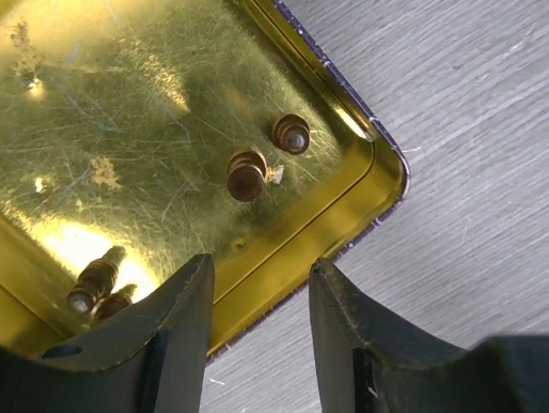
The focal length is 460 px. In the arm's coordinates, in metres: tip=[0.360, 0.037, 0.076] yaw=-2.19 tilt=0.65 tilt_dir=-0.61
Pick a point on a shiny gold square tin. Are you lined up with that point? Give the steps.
Shiny gold square tin: at (55, 82)
Spot straight below the gripper: (261, 221)
Gap right in the image ≈ -0.085 m
Gap up in the image ≈ 0.060 m
Image right, in the arm's axes = (cos(yaw), sin(yaw)) = (cos(-2.19), sin(-2.19)) = (-0.580, -0.814)
Image up, in the arm's axes = (-sin(yaw), cos(yaw)) = (0.814, -0.580)
Move = gap right · image right + gap up · image up = -0.085 · (-0.580, -0.814) + 0.060 · (0.814, -0.580) = (0.098, 0.034) m
New position = tip + move = (0.360, 0.037) + (0.098, 0.034) = (0.458, 0.071) m
Length of the move = √(0.098² + 0.034²) = 0.104 m
Lined up (within 0.02 m)? 0.104 ≥ 0.02, so no
